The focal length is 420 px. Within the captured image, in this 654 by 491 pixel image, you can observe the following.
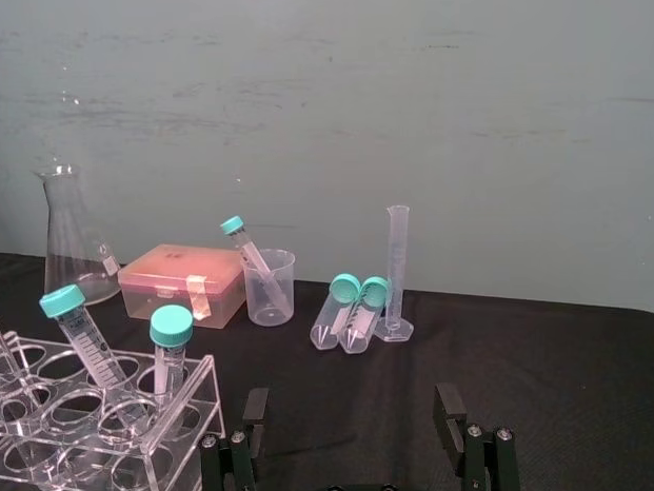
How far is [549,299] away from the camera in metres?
0.739

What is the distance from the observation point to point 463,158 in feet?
2.251

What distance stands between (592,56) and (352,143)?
14.68 inches

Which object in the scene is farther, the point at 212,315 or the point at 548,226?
the point at 548,226

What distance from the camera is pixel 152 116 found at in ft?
2.562

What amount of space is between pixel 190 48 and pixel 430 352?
2.106 ft

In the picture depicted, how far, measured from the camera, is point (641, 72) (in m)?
0.589

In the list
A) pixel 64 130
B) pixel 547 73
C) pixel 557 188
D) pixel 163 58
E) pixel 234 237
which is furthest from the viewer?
pixel 64 130

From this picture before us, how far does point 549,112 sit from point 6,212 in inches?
44.34

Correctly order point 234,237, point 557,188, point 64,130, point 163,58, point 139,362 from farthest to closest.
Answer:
point 64,130
point 163,58
point 557,188
point 234,237
point 139,362

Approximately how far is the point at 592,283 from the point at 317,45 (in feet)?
2.030

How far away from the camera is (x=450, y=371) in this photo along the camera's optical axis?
1.220 feet

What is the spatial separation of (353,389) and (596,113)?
56.7 centimetres

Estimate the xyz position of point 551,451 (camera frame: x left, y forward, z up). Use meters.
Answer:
(-0.161, 0.290, -0.147)

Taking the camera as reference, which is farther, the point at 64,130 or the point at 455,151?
the point at 64,130

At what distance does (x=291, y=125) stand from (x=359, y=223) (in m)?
0.213

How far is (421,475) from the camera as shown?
0.896ft

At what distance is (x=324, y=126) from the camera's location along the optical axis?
0.719m

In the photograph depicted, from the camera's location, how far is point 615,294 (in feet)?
2.338

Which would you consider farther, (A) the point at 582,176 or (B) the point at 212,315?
(A) the point at 582,176

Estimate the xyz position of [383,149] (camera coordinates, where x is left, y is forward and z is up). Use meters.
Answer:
(-0.097, 0.710, 0.164)

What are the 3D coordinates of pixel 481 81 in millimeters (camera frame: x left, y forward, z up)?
(-238, 639, 252)

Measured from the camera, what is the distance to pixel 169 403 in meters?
0.235
